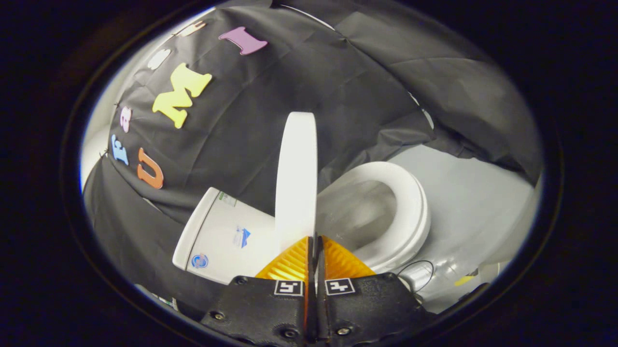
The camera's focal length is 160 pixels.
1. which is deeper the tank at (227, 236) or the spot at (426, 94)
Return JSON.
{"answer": "spot at (426, 94)"}
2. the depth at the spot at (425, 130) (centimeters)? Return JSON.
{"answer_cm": 78.8}
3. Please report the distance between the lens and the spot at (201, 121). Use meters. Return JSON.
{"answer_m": 0.663}
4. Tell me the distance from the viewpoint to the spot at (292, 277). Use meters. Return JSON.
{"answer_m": 0.073}
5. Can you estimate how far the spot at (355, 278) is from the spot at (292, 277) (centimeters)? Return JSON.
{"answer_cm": 3.7}
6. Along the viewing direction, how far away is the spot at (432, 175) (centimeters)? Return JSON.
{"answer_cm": 60.2}
